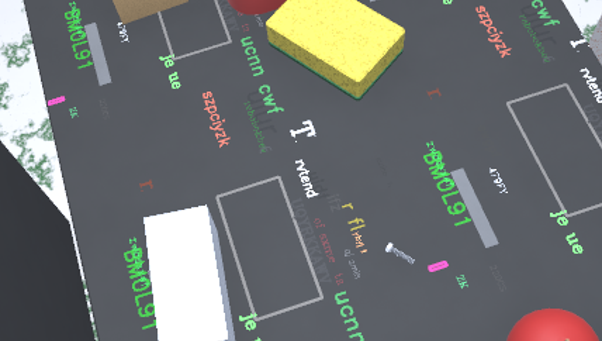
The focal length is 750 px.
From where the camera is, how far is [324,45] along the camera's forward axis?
0.718m

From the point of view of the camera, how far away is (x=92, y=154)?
0.718m

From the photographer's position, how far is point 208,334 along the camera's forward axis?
0.572m

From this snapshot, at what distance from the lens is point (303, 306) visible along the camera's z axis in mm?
635

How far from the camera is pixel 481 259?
64.6 centimetres

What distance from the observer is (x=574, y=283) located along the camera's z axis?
2.070 ft

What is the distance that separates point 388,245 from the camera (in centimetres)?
64.8

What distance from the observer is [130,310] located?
2.108 feet
